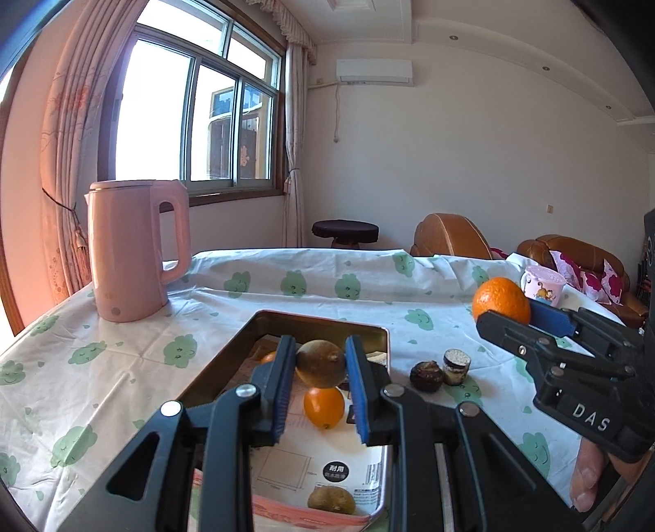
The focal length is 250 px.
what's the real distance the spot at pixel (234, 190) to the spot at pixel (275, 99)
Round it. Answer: Best guess: 1.1 m.
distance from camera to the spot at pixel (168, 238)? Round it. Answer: That's 1.1 m.
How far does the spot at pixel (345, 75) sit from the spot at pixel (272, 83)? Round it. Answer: Roughly 0.7 m in a straight line.
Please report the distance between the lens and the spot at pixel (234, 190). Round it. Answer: 1.7 m from the camera.
